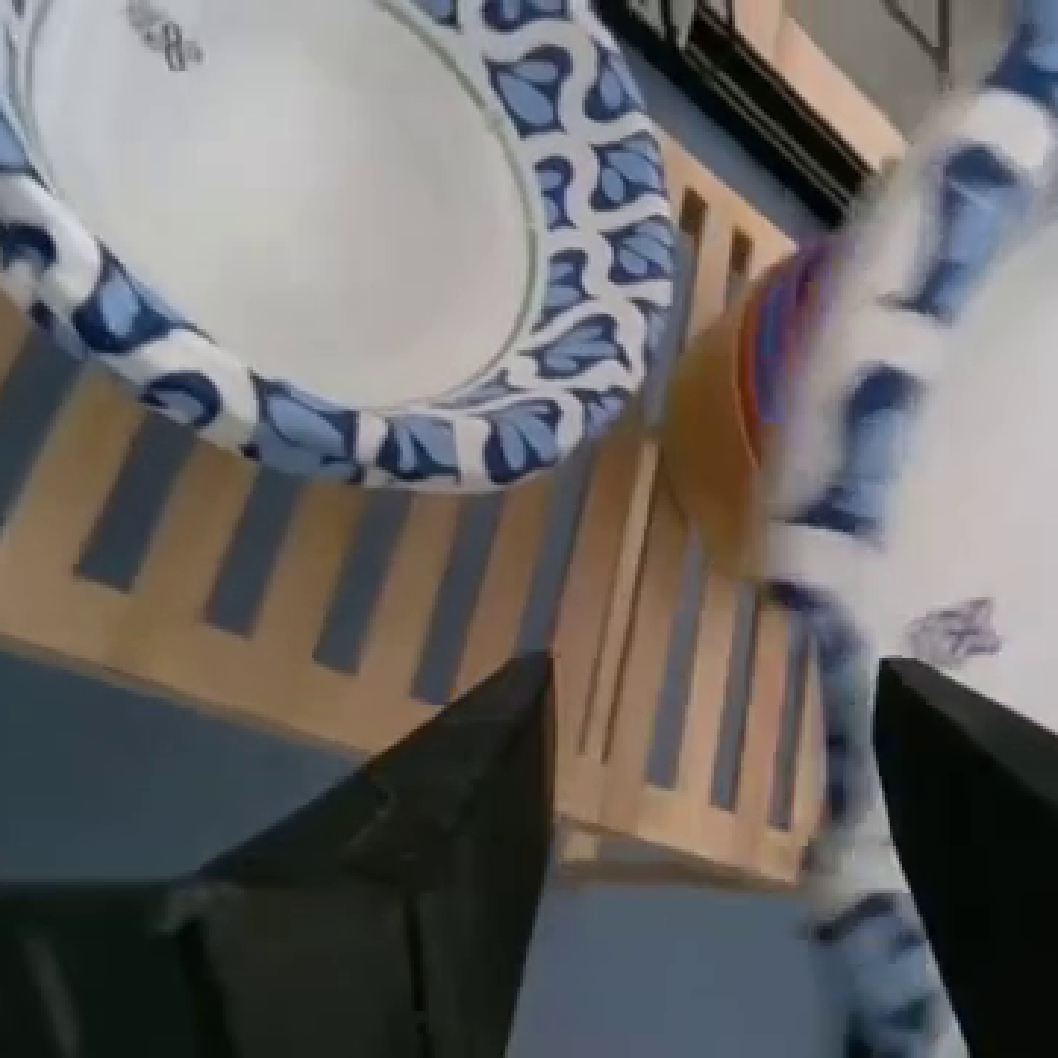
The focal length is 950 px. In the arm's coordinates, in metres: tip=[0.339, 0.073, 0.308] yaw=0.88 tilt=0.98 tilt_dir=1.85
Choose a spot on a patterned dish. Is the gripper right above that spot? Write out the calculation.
Patterned dish: at (310, 204)
Where the gripper would land: (89, 848)
Gap right in the picture ≈ -0.021 m (measured in the arm's xy plane; from this camera angle, the point appears right of the landing spot)
Gap up in the picture ≈ 0.140 m
Picture right, in the arm's axes = (cos(yaw), sin(yaw)) = (cos(0.88), sin(0.88)) = (0.637, 0.771)
Picture up, in the arm's axes = (-sin(yaw), cos(yaw)) = (-0.771, 0.637)
Move = gap right × picture right + gap up × picture up = -0.021 × (0.637, 0.771) + 0.140 × (-0.771, 0.637) = (-0.121, 0.073) m
New position = tip + move = (0.339, 0.073) + (-0.121, 0.073) = (0.218, 0.146) m
Distance to move = √((-0.121)² + 0.073²) = 0.141 m
Lined up (within 0.02 m)? 0.141 ≥ 0.02, so no
